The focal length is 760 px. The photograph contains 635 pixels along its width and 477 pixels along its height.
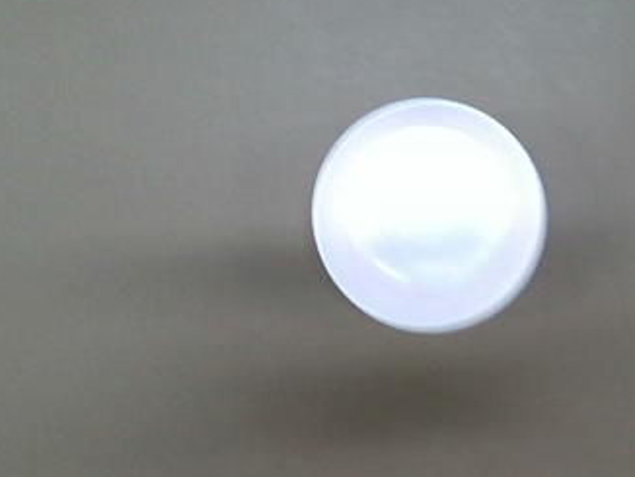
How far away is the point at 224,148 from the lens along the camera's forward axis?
17.06 inches

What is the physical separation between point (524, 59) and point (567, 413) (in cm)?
20.7

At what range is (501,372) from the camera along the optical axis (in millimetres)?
433

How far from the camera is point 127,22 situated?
0.430 m

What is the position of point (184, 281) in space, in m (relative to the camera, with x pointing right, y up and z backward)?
(-0.076, -0.025, -0.446)

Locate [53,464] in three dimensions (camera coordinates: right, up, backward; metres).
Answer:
(-0.159, -0.137, -0.469)

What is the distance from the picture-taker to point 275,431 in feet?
1.481

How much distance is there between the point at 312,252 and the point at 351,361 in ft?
0.223

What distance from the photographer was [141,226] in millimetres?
444

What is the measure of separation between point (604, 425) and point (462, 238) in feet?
0.467

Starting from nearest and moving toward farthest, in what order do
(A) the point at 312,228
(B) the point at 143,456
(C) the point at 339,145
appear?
1. (C) the point at 339,145
2. (A) the point at 312,228
3. (B) the point at 143,456

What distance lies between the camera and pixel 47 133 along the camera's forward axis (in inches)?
17.42

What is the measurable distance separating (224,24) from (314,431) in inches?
9.35

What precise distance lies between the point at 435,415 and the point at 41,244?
24.8 centimetres

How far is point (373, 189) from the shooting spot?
424 millimetres

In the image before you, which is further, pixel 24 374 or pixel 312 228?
pixel 24 374

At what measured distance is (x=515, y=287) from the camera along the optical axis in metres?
0.414

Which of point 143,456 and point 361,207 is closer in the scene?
point 361,207

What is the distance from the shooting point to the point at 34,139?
0.444 meters

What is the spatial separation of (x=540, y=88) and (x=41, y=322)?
31.6 cm

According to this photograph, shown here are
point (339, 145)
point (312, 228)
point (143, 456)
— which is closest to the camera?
point (339, 145)

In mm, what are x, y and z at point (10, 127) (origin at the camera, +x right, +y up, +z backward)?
(-170, 61, -444)

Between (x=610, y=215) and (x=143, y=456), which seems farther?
(x=143, y=456)
